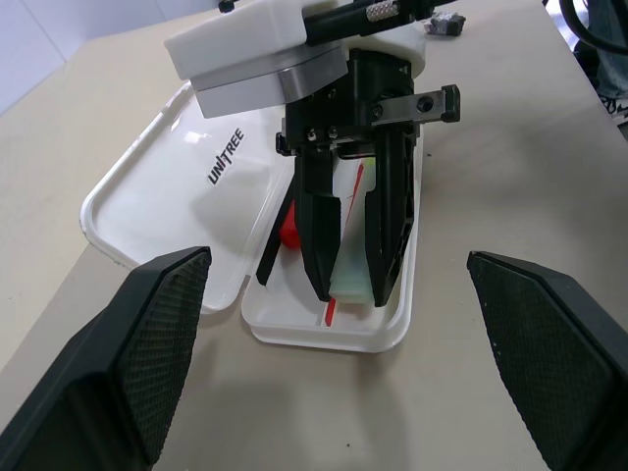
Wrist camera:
Farther one, point (x=28, y=273) or point (x=494, y=234)? Tell me briefly.

Point (x=28, y=273) is the more distant one.

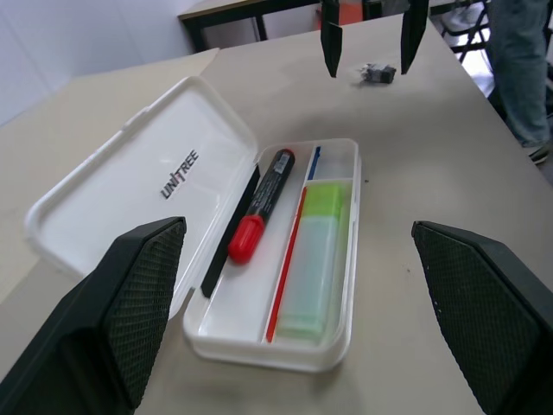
Farther one, point (x=424, y=92) or point (x=265, y=354)? Tell me briefly.

Point (x=424, y=92) is the more distant one.

